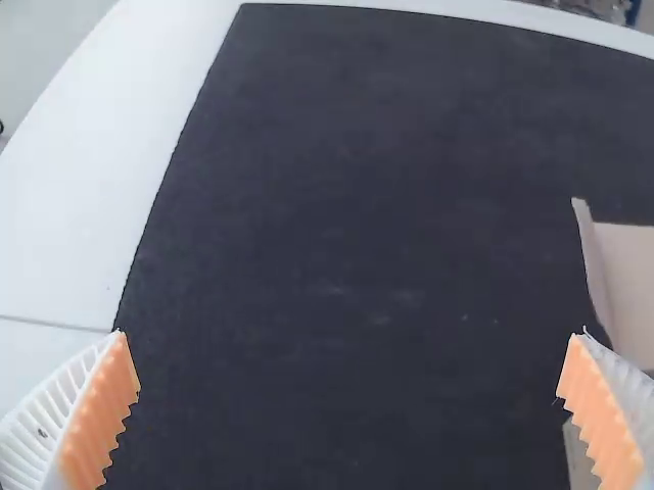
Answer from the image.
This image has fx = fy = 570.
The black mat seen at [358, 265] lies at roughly 0.484 m from the camera.
